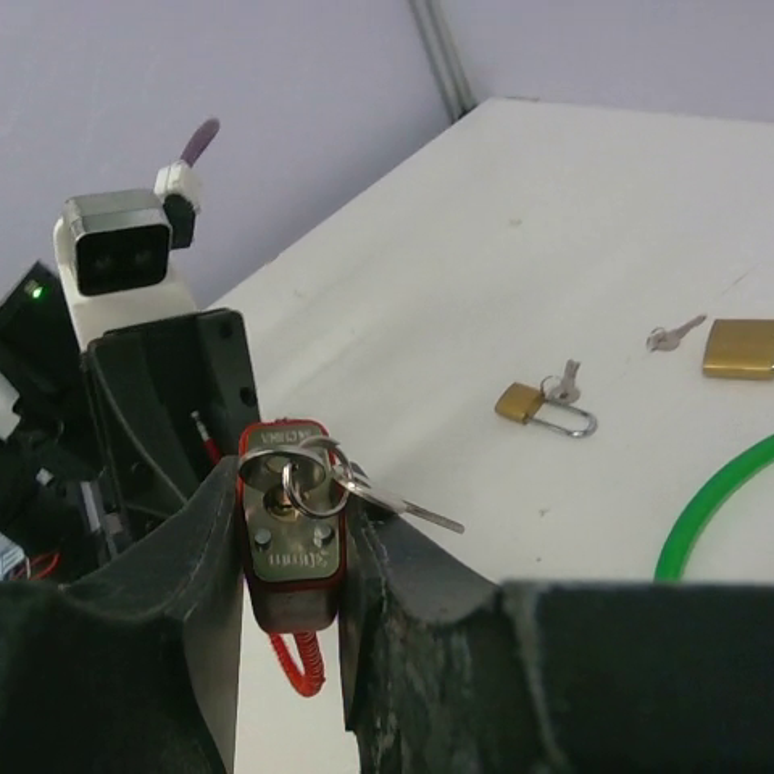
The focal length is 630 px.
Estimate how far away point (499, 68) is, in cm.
84.3
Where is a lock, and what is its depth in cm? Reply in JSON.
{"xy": [295, 552], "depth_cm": 11.2}
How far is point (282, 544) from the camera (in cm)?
11.3
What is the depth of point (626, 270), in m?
0.537
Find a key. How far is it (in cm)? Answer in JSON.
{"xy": [665, 339], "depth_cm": 46.7}
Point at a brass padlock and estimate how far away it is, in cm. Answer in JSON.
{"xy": [744, 347], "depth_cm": 41.6}
